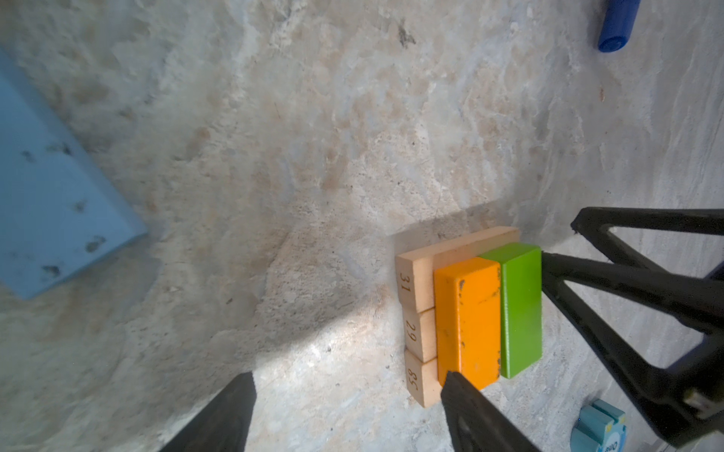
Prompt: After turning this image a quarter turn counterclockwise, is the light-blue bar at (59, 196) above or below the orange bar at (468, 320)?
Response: below

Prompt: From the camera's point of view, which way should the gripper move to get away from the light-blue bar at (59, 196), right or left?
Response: right

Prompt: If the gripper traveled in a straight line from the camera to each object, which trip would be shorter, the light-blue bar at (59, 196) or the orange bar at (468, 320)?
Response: the light-blue bar

